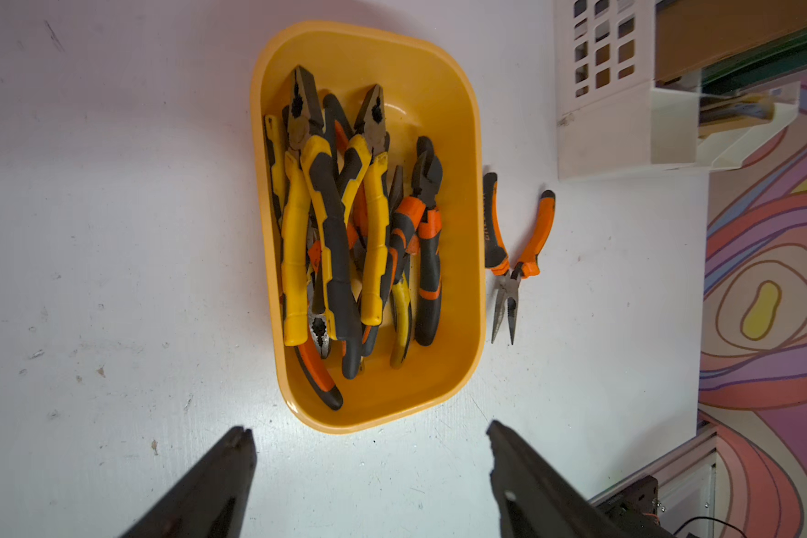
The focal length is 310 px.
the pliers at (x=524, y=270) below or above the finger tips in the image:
Above
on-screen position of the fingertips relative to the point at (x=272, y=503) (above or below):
Above
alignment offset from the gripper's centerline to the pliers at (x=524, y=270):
Right: 0.166 m / down: 0.060 m
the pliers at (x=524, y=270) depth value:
0.327 m
